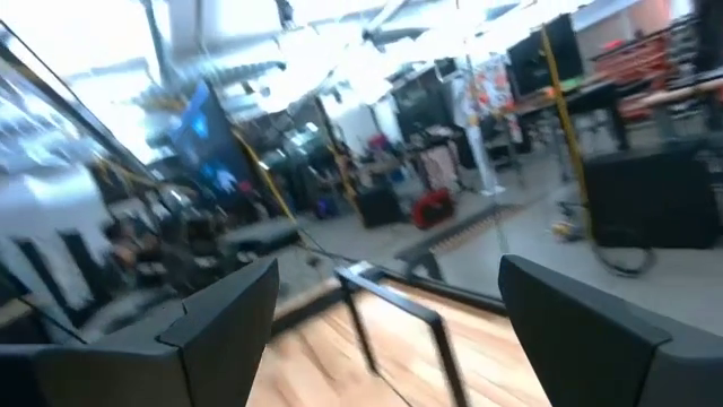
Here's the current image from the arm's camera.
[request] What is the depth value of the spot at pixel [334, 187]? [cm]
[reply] 555 cm
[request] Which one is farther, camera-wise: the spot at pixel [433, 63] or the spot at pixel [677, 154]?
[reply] the spot at pixel [433, 63]
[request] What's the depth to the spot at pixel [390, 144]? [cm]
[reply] 545 cm
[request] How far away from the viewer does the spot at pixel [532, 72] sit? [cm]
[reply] 298 cm
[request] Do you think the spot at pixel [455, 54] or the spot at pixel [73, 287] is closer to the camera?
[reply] the spot at pixel [73, 287]
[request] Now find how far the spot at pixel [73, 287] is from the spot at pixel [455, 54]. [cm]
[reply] 517 cm
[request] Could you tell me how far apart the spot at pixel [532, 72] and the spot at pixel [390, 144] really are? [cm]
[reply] 266 cm
